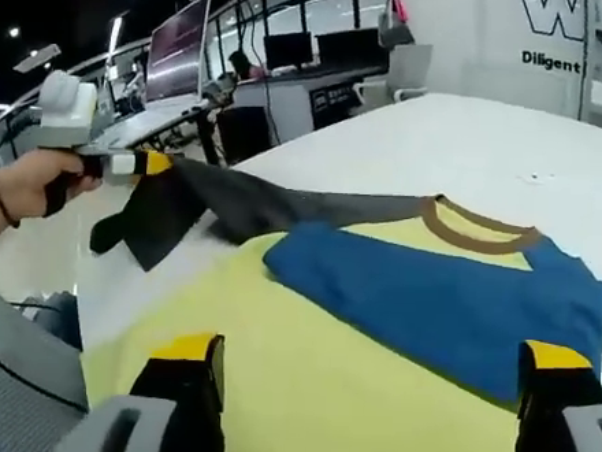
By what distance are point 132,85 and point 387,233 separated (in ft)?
13.30

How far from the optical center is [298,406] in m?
0.16

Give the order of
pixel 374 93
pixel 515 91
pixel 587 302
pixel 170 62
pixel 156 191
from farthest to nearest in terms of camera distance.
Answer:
pixel 374 93 → pixel 515 91 → pixel 170 62 → pixel 156 191 → pixel 587 302

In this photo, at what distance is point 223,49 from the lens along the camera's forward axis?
5.17 m

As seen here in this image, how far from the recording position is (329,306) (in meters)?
0.23

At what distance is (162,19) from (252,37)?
6.211 ft

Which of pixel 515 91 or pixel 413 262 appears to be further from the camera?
pixel 515 91

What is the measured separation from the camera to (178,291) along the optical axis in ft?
0.92

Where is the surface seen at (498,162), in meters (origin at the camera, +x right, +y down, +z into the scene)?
(0.324, -0.106, 0.390)

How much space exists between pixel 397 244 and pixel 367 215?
6.3 centimetres

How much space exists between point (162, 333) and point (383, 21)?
2.70 metres

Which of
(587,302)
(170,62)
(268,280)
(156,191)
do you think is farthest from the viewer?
(170,62)

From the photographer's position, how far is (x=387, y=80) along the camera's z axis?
2.06 m

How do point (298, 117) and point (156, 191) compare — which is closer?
point (156, 191)

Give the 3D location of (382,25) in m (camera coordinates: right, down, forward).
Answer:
(0.625, -1.774, 2.029)

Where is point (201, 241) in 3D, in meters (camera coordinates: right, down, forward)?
(-0.126, 0.020, 0.351)

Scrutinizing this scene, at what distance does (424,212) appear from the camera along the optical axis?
0.999ft

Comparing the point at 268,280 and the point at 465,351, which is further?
the point at 268,280

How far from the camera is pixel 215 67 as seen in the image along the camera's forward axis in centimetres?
519.5

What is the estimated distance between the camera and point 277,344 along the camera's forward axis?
209 mm

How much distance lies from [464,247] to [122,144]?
0.56 meters

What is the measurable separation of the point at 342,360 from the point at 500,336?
0.378 feet

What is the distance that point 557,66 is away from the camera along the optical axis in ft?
4.44
